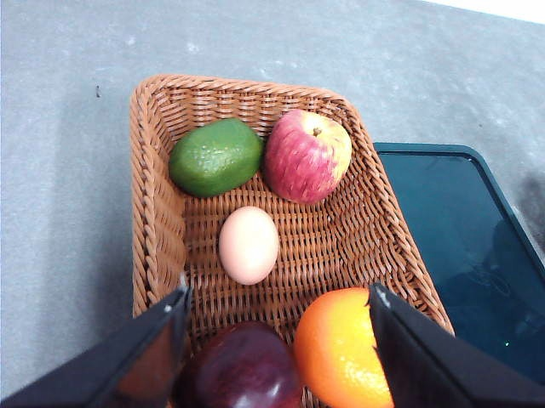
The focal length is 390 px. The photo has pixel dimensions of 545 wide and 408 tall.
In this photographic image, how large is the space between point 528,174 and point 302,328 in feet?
1.310

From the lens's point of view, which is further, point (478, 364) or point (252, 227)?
point (252, 227)

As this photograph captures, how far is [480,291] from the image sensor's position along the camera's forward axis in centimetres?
36.1

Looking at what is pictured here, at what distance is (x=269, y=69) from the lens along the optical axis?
0.463 meters

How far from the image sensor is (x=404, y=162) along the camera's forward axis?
0.432m

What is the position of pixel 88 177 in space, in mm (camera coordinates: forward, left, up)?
(318, 160, 22)

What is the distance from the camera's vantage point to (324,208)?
0.355 metres

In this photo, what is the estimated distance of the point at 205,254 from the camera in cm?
29.6

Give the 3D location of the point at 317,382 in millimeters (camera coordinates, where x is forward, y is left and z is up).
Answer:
(229, -20, -105)

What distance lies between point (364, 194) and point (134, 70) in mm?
266

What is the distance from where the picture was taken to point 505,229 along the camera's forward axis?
41.6cm

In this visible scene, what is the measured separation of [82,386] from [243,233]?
0.662ft

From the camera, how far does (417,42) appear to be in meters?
0.600

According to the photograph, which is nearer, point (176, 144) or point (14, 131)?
point (176, 144)

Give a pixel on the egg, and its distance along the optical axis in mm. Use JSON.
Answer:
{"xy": [249, 245], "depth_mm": 270}

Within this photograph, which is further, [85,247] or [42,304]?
[85,247]

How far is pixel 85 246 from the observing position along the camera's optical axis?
0.940 ft

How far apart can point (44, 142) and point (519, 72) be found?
0.689m
